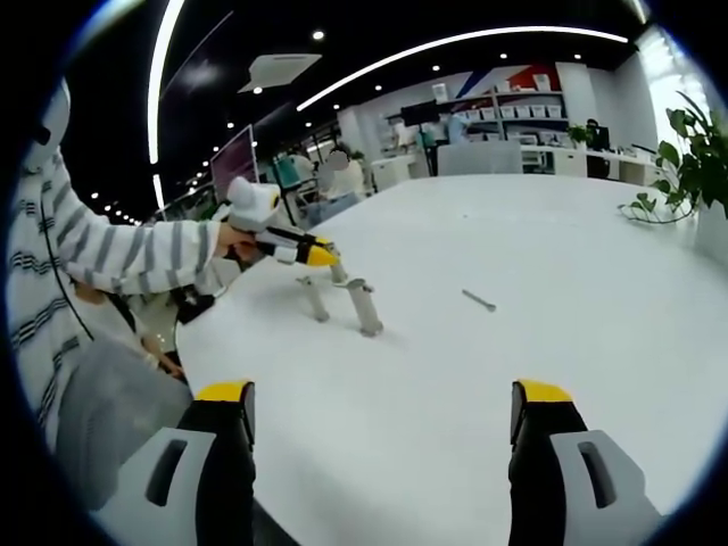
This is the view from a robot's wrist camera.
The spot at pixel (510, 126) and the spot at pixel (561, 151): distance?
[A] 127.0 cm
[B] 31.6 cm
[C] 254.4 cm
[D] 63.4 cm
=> C
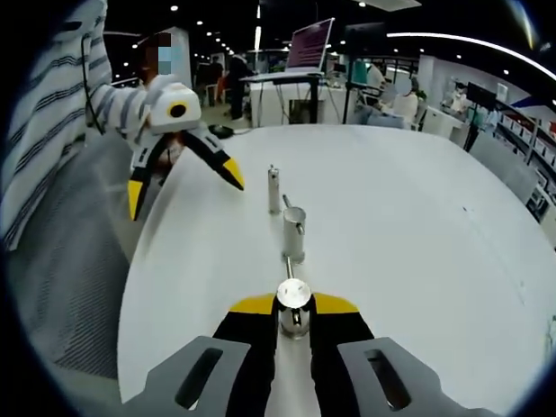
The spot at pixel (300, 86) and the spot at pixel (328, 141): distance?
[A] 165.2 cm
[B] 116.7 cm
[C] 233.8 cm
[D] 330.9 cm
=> A
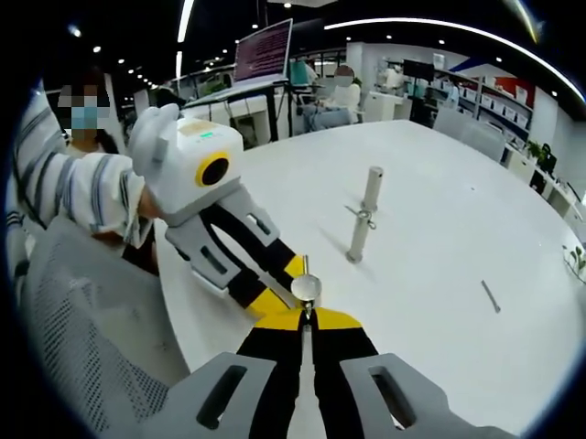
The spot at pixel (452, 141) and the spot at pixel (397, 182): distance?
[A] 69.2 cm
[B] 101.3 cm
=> A
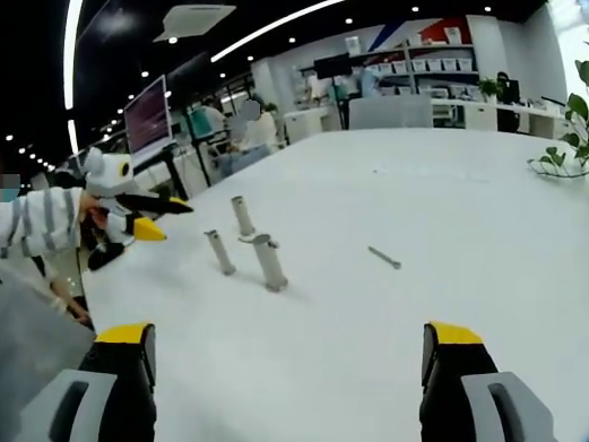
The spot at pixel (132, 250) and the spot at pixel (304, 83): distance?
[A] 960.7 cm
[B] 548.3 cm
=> B
